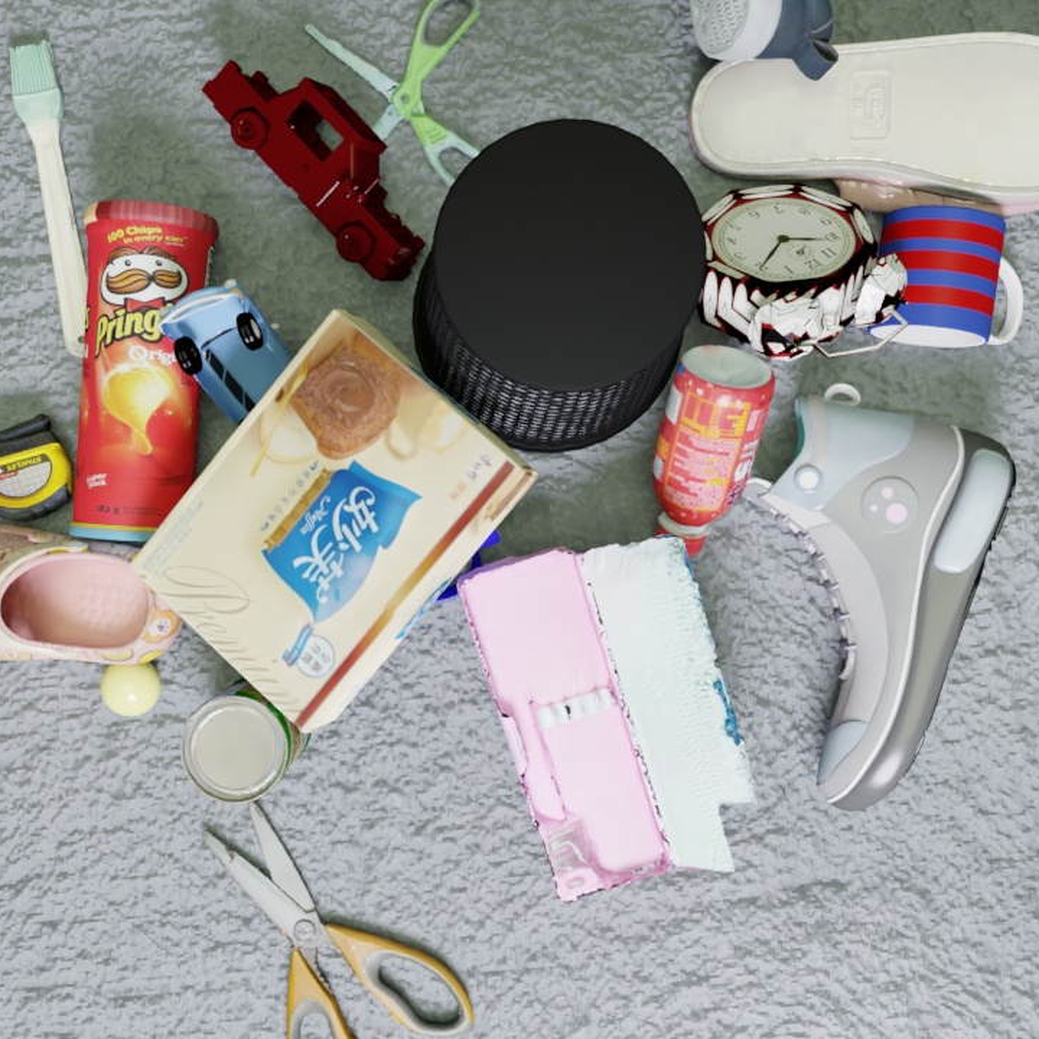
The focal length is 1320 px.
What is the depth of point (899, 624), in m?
0.81
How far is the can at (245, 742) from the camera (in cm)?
84.8
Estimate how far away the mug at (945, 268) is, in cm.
86.2
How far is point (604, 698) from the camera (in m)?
0.82
